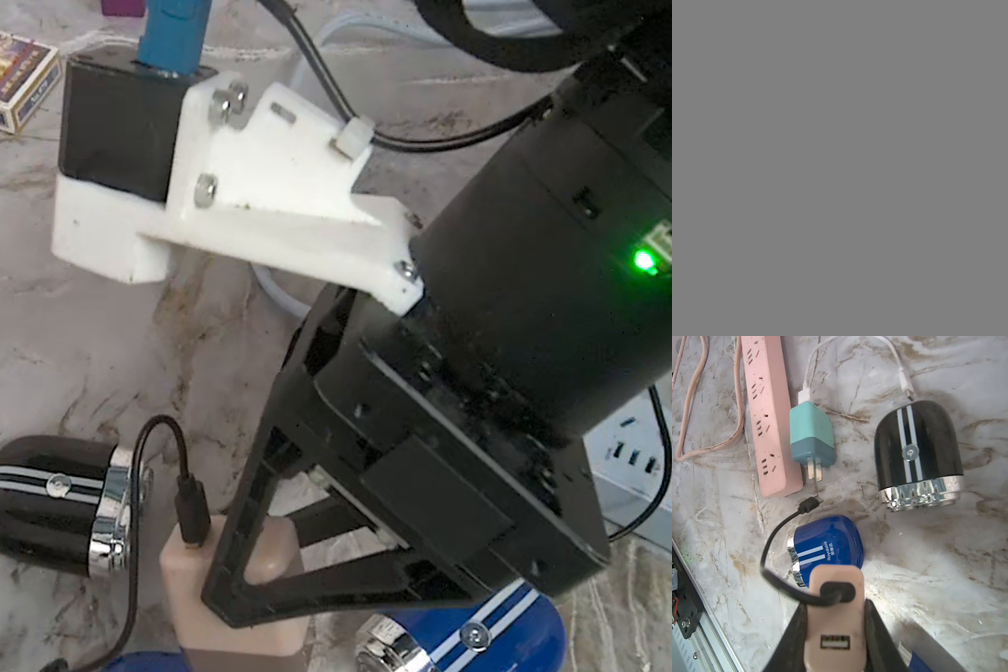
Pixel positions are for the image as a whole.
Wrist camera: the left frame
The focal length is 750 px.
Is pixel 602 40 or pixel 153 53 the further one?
pixel 153 53

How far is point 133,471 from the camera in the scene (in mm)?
303

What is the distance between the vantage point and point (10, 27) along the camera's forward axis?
0.504 meters

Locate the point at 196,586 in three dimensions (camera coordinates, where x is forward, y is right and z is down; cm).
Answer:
(23.0, -4.4, 7.5)

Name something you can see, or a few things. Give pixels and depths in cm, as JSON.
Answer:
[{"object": "black shaver", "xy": [58, 504], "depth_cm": 28.6}]

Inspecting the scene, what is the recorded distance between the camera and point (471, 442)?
169 mm

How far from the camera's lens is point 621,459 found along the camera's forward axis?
347 mm

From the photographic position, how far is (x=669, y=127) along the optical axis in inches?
6.26

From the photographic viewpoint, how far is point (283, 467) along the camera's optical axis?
0.196 m

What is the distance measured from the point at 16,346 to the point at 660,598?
0.308m

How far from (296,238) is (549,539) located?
8.1 centimetres

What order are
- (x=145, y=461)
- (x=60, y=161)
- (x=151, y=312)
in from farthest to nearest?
(x=151, y=312) > (x=145, y=461) > (x=60, y=161)

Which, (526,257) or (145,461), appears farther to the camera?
(145,461)

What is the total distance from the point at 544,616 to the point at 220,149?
0.211 meters

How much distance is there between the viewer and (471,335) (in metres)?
0.175

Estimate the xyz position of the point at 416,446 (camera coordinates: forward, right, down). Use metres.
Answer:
(0.171, 0.015, 0.023)

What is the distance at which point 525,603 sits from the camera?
29.9cm

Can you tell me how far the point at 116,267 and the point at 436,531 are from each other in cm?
9.5
